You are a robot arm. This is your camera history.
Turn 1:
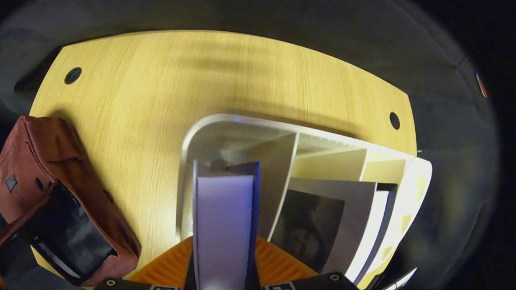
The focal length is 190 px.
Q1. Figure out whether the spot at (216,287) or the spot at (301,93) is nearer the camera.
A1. The spot at (216,287)

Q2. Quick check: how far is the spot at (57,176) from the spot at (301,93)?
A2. 0.450 m

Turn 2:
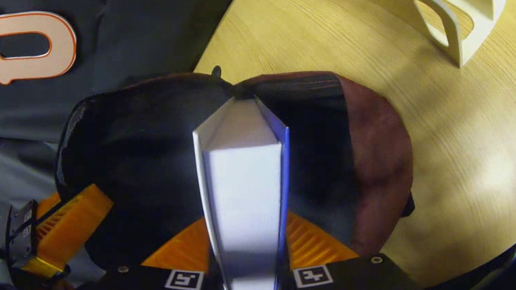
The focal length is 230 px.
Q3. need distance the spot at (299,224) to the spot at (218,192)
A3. 0.065 m

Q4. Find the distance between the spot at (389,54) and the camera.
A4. 0.201 m

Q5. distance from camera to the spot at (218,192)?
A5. 0.086 m

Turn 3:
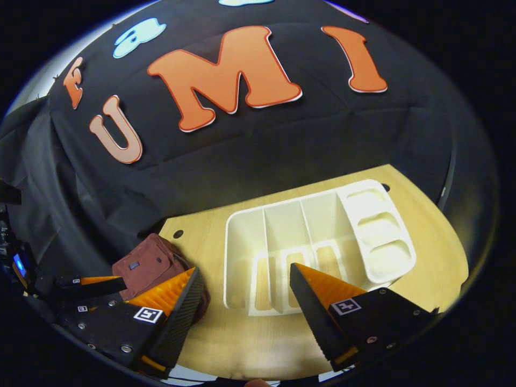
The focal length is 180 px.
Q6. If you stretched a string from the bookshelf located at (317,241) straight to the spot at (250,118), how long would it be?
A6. 0.457 m

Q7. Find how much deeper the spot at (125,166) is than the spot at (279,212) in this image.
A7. 0.153 m

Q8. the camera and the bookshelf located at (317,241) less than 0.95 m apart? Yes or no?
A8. Yes

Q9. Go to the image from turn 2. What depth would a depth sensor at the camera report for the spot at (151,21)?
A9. 0.380 m

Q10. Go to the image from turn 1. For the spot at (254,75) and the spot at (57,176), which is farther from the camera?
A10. The spot at (254,75)

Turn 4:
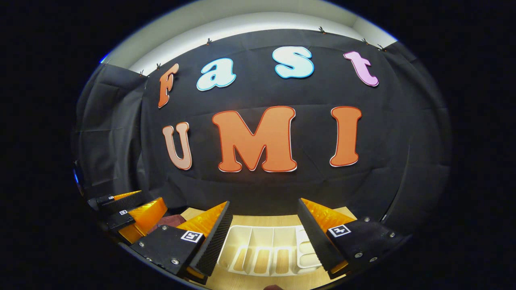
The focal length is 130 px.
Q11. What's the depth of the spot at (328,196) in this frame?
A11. 0.637 m

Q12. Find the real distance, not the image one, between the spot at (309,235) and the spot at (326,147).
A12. 0.562 m

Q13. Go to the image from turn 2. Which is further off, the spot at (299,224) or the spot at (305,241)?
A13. The spot at (299,224)

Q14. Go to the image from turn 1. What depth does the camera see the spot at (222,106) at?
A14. 0.315 m

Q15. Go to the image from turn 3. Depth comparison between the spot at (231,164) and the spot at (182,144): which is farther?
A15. The spot at (231,164)

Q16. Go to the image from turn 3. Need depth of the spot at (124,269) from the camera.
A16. 0.432 m

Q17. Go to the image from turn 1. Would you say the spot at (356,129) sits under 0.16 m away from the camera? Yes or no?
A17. No

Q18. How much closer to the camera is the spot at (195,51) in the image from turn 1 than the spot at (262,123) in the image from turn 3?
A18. 0.179 m

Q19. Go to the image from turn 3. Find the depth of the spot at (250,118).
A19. 0.481 m

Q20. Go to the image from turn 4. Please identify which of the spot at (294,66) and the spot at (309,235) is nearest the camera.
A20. The spot at (309,235)

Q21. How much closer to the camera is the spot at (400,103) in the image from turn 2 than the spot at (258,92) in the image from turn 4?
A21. 0.373 m

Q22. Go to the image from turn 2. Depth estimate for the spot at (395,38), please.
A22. 0.189 m

